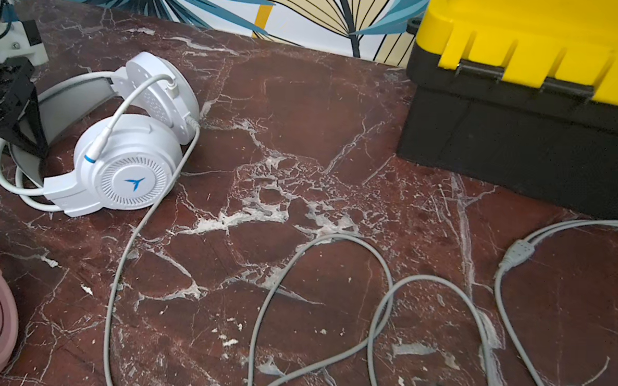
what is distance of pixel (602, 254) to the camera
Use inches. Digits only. 14.4
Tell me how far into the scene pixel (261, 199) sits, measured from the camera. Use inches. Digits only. 14.5
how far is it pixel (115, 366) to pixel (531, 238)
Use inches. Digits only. 15.0
